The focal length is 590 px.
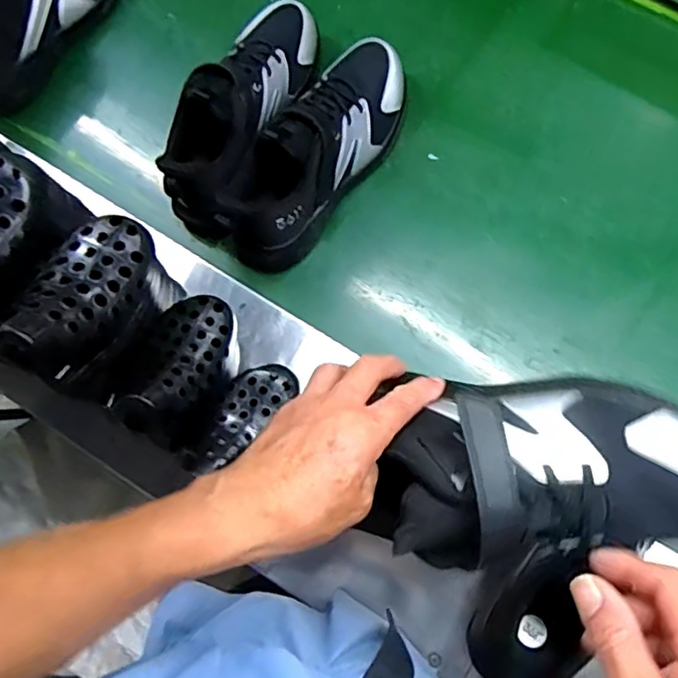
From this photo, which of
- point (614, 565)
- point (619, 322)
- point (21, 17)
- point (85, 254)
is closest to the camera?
point (614, 565)

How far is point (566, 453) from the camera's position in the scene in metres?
0.357

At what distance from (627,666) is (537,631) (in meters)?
0.300

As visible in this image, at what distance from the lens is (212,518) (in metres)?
0.319

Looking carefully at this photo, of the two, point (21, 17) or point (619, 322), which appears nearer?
point (619, 322)

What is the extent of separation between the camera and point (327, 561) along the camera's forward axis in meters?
0.760

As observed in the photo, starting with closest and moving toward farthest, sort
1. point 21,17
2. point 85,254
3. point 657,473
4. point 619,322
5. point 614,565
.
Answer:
point 614,565
point 657,473
point 85,254
point 619,322
point 21,17

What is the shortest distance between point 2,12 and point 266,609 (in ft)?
2.316

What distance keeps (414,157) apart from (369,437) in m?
0.449

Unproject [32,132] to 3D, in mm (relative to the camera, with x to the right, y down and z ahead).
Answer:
(-362, -247, 743)

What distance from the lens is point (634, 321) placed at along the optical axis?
24.82 inches

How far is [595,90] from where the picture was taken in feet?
2.249

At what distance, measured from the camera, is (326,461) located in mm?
333

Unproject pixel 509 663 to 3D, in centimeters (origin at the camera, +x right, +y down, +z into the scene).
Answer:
(13.9, 26.0, 46.1)

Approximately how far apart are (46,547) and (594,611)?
0.282m

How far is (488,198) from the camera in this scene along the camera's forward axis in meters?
0.668

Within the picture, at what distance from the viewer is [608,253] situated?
2.108 feet

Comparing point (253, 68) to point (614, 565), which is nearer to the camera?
point (614, 565)

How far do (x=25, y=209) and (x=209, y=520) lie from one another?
0.981ft

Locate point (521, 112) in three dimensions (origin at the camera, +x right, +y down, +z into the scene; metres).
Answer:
(0.223, -0.272, 0.697)

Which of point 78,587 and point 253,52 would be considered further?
point 253,52

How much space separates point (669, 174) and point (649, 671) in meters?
0.585

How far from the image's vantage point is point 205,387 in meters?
0.512
